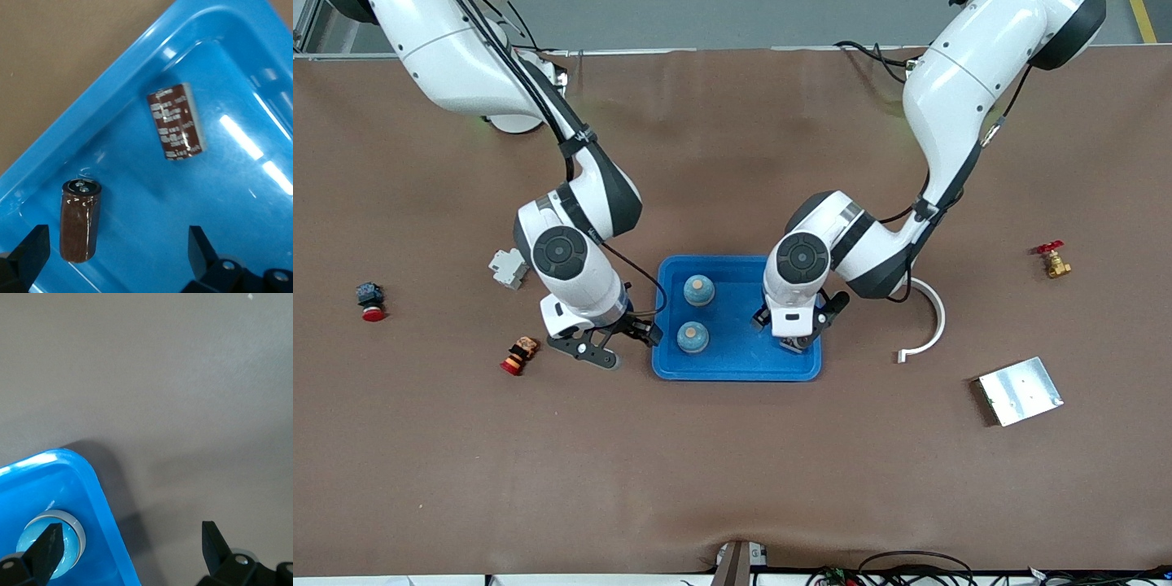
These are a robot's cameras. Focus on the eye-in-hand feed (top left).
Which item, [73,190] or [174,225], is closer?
[73,190]

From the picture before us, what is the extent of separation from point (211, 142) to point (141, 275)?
0.137 metres

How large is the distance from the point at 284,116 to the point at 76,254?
18.2 centimetres

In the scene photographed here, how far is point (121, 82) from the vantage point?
0.465 feet

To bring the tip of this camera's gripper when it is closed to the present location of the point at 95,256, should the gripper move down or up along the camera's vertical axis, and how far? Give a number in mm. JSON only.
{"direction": "down", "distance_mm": 37}

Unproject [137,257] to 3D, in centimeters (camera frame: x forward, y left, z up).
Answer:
(21.0, 0.8, -10.0)

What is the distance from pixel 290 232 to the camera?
19.5 centimetres

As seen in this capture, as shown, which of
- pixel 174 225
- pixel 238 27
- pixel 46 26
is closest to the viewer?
pixel 238 27

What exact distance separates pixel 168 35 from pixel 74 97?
84 millimetres

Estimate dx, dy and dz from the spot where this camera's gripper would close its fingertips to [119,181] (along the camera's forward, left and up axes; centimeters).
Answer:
(2.8, 0.3, 3.6)

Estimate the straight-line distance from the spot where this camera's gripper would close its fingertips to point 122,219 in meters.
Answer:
0.038

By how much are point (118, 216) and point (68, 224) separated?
4.4 cm

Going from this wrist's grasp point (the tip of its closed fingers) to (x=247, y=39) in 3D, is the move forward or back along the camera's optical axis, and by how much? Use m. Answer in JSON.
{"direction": "back", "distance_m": 0.022}

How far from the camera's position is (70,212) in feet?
0.556

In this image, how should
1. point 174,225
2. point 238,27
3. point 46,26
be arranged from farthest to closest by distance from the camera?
point 174,225
point 46,26
point 238,27

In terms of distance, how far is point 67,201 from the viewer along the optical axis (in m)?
0.168

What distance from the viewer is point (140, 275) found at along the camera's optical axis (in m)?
0.216

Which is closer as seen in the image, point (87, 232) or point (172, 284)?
point (87, 232)

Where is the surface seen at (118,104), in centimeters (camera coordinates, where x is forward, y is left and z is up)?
(16.7, 2.0, 3.0)

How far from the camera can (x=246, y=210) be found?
0.628 feet

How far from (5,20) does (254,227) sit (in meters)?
0.249

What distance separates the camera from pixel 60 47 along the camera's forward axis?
0.169 meters

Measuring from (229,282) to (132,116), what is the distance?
12.0cm

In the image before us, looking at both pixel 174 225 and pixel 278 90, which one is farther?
pixel 174 225

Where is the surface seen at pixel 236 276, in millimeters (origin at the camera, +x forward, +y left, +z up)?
(99, -37, -54)

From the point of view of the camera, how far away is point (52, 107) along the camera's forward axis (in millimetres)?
181

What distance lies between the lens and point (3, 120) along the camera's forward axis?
0.186 m
